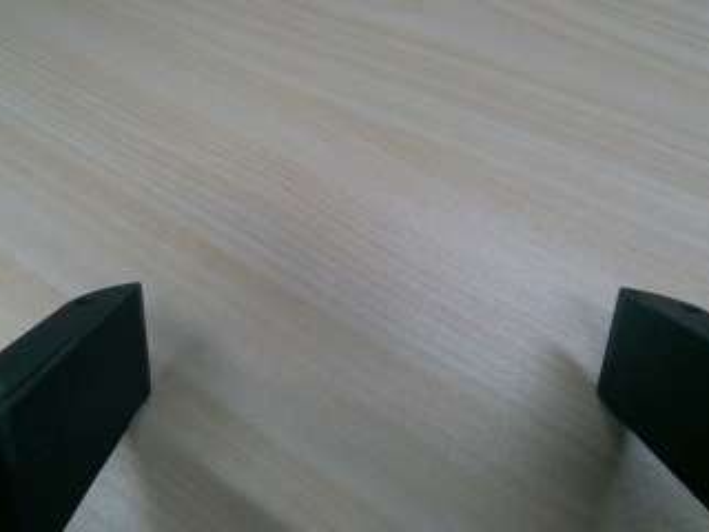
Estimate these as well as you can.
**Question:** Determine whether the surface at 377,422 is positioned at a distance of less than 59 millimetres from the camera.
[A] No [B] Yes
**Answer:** [A] No

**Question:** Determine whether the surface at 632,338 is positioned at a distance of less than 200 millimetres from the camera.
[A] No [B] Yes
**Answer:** [B] Yes

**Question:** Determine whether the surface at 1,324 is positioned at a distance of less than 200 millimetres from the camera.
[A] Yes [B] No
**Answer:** [A] Yes

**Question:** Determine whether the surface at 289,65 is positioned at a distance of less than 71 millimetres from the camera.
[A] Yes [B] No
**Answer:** [B] No

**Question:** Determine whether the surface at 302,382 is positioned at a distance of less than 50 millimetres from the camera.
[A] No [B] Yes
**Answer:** [A] No

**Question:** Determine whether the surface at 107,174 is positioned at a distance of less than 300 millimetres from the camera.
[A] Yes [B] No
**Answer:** [A] Yes

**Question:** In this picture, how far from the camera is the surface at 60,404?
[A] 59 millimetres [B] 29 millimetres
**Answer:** [A] 59 millimetres

